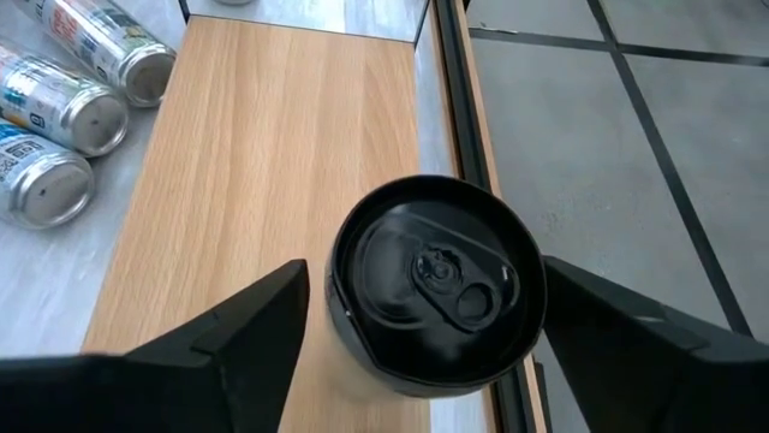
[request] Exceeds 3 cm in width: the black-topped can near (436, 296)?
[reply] Yes
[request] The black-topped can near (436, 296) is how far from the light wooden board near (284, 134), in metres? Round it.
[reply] 0.23 m
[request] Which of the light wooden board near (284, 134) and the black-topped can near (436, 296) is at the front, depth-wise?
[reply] The black-topped can
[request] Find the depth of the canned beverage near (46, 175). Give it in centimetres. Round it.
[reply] 25 cm
